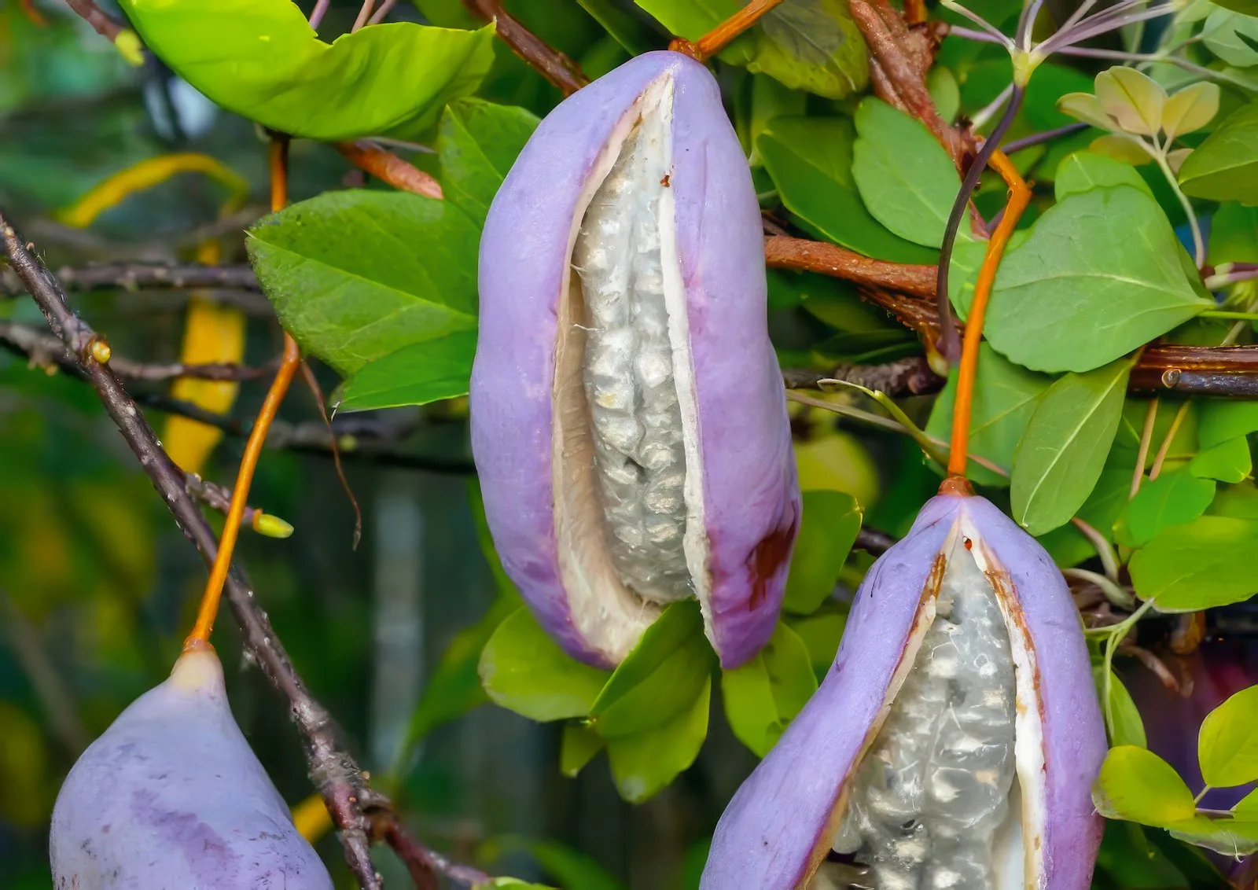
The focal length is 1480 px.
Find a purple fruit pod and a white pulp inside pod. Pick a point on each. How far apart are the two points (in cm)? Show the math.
Purple fruit pod: pixel (632, 373), depth ≈ 22.5 cm
White pulp inside pod: pixel (628, 395), depth ≈ 22.6 cm
Difference across the image ≈ 0.3 cm
Depth difference = 22.6 - 22.5 = 0.1 cm
Total distance = √(difference across the image² + depth difference²) = √(0.3² + 0.1²) = 0.3 cm
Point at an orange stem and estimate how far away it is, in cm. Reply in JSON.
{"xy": [255, 434], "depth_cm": 24.4}
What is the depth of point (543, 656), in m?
0.27
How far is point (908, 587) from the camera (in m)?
0.21
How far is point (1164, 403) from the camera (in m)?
0.24
